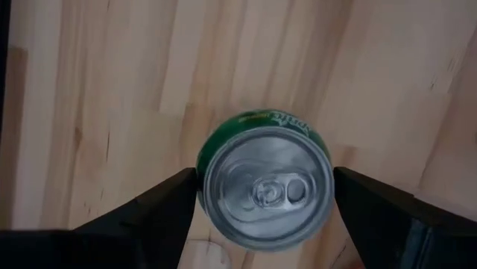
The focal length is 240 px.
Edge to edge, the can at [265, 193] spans 5 centimeters.
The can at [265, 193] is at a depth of 10 centimeters.
